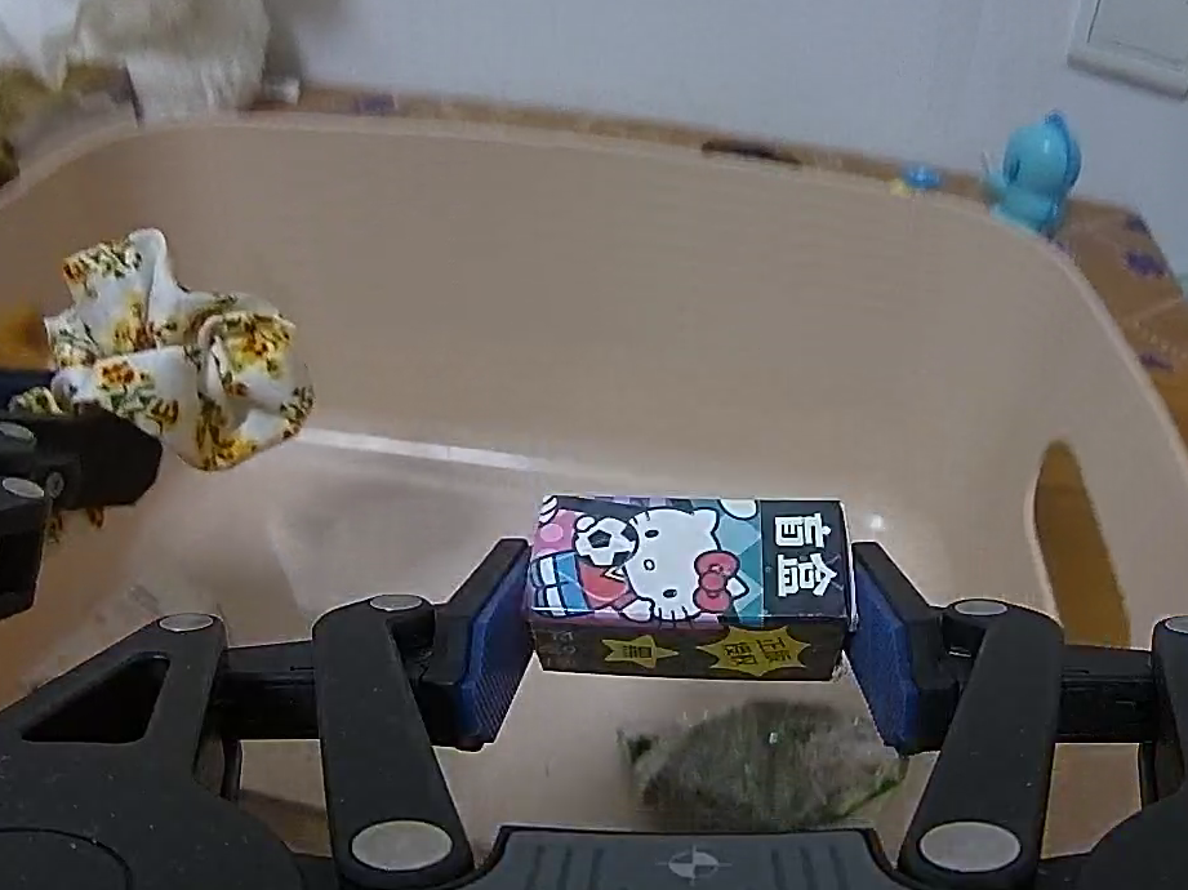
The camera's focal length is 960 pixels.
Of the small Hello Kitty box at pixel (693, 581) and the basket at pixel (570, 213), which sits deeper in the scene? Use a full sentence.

Checking the small Hello Kitty box at pixel (693, 581) against the basket at pixel (570, 213), the farther from the camera turns out to be the basket.

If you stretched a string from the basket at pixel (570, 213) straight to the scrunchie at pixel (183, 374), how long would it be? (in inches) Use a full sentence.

The estimated distance from the scrunchie at pixel (183, 374) to the basket at pixel (570, 213) is 5.1in.

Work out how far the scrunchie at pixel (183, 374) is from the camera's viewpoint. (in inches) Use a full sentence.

The scrunchie at pixel (183, 374) is at a depth of 7.0in.

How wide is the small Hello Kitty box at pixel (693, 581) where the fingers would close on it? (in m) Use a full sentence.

Measured across, the small Hello Kitty box at pixel (693, 581) comes to 0.026m.

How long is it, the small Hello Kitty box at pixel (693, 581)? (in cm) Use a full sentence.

From one end to the other, the small Hello Kitty box at pixel (693, 581) is roughly 4.3cm.

